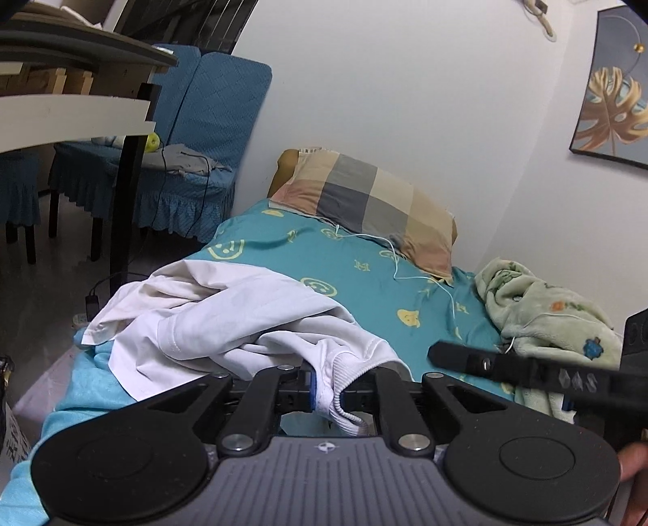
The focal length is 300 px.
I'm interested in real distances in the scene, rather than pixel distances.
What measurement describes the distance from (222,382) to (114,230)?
829 mm

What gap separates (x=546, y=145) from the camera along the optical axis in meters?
1.096

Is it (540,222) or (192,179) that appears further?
(540,222)

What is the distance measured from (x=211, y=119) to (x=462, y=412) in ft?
4.630

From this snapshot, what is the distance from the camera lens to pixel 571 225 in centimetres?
89.1

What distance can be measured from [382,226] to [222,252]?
65.4 centimetres

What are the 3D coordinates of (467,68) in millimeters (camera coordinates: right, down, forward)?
(677, -1030, 1057)

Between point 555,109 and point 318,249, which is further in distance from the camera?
point 555,109

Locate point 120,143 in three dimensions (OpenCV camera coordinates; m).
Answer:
(-0.793, -0.540, 0.871)

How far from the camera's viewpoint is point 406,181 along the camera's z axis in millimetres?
1179

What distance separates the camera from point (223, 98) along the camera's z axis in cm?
110.2

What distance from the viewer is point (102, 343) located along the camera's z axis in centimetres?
28.0

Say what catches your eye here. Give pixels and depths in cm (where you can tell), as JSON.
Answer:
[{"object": "teal bedsheet", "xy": [365, 275], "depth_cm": 72.7}, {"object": "crumpled garment", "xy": [227, 320]}, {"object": "checked pillow", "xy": [377, 198], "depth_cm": 109.2}]

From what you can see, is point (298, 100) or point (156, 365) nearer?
point (156, 365)

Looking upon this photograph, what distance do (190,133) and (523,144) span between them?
162.2 cm

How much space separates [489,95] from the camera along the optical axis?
43.58 inches

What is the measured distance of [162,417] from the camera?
0.207ft

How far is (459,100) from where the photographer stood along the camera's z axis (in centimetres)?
113.3
